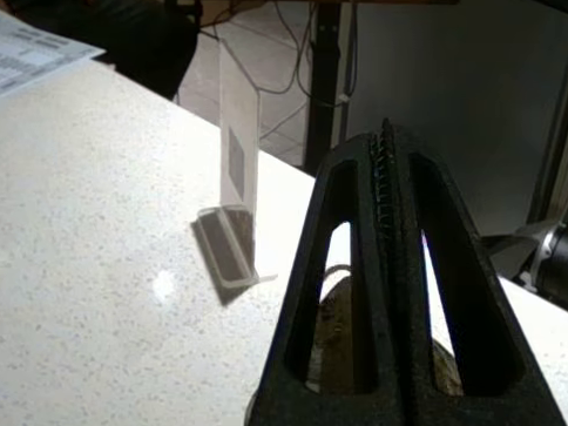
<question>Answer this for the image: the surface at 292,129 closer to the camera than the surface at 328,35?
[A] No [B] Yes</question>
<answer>A</answer>
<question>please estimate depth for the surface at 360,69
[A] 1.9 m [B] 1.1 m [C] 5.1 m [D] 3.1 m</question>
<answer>A</answer>
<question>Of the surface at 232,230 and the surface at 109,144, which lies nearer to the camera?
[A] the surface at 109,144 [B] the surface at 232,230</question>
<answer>B</answer>
